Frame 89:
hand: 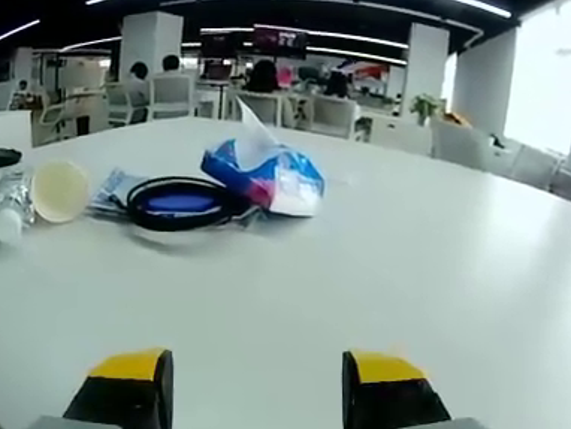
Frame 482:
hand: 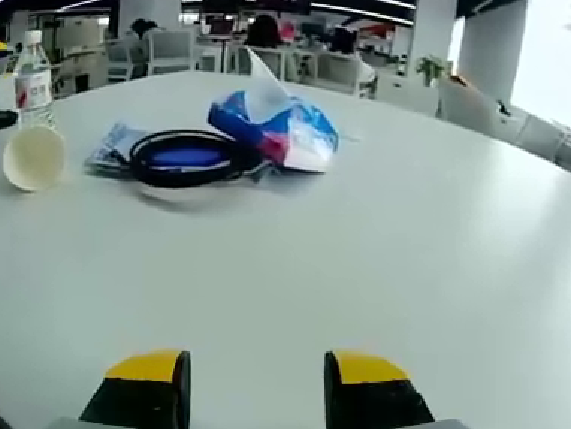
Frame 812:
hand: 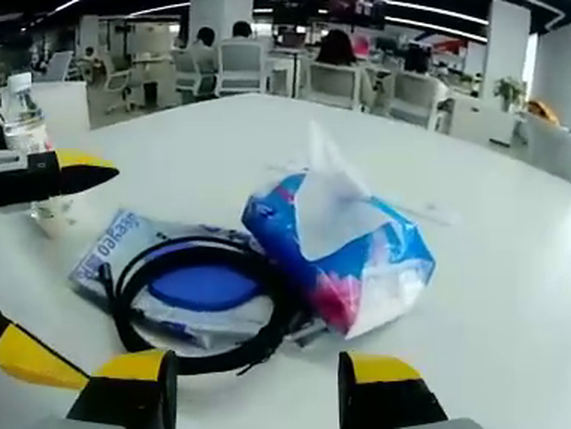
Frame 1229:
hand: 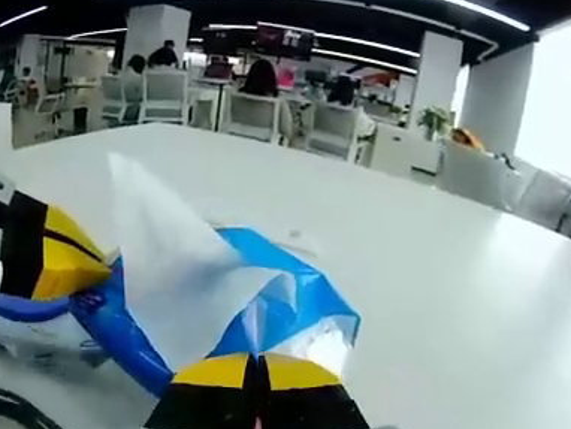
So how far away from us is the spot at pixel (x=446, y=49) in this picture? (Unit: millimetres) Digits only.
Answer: 3946
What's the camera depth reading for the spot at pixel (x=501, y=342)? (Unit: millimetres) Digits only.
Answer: 277
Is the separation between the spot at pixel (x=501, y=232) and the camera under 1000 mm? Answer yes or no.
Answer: yes
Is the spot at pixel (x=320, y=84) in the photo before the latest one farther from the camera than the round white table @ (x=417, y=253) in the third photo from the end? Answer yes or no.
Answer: yes
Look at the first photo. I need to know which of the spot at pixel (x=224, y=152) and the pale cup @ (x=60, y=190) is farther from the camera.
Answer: spot at pixel (x=224, y=152)
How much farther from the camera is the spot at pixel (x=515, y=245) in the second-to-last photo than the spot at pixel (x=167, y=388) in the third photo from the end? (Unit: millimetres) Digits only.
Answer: 298
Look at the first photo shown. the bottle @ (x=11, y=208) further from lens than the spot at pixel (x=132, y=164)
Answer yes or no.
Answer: no
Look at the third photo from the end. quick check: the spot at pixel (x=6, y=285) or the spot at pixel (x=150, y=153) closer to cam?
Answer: spot at pixel (x=6, y=285)
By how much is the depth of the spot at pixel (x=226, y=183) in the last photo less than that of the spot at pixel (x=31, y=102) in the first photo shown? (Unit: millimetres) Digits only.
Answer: 2785
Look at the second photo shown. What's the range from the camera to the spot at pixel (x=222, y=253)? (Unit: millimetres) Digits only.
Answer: 237
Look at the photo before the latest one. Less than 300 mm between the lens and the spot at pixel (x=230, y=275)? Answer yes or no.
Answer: yes
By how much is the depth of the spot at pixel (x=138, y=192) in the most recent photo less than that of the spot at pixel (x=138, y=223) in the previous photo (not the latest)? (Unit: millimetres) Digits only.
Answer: 151
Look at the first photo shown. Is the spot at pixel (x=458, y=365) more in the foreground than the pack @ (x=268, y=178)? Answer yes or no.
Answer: yes
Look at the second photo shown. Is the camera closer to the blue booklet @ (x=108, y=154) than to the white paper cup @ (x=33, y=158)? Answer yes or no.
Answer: no
